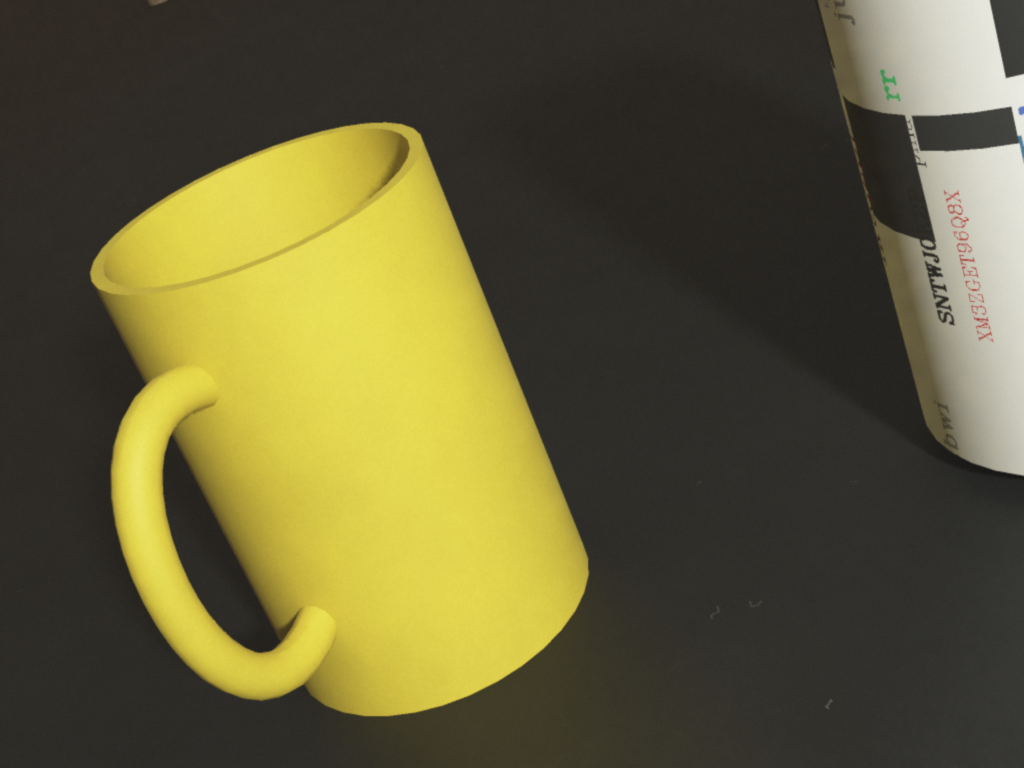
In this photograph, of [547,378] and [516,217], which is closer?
[547,378]

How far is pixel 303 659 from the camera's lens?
0.338m

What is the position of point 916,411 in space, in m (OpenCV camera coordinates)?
(0.102, 0.007, 0.392)

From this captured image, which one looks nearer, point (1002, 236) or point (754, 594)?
point (1002, 236)

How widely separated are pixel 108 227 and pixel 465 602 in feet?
1.617

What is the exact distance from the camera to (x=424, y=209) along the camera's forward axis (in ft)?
1.069

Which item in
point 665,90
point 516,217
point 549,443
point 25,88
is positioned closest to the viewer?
point 549,443

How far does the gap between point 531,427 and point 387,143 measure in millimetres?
73

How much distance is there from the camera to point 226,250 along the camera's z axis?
1.234 ft

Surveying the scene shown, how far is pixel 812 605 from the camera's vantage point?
0.340 meters

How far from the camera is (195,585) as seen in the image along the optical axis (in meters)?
0.441

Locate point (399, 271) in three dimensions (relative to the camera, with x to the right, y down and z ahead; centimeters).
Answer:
(-2.3, -2.3, 31.9)

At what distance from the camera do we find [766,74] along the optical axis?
64.3 centimetres

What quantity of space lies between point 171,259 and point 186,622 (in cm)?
9.6

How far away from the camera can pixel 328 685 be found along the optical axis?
36.2 centimetres

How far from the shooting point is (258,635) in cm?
40.7

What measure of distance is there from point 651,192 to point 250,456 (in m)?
0.284
